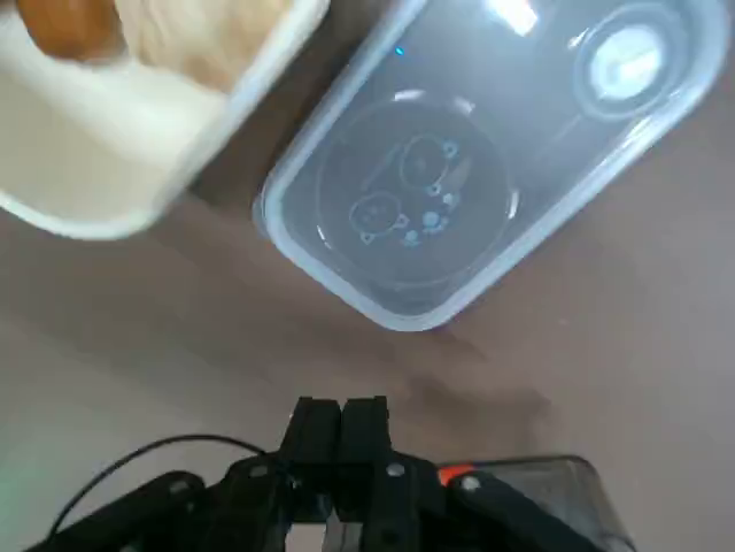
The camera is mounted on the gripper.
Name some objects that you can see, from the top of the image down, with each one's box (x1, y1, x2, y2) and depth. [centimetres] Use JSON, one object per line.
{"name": "clear plastic container", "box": [256, 0, 730, 331], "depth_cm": 19.1}
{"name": "brown egg", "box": [17, 0, 125, 61], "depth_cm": 13.6}
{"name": "white tray", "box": [0, 0, 328, 240], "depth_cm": 14.7}

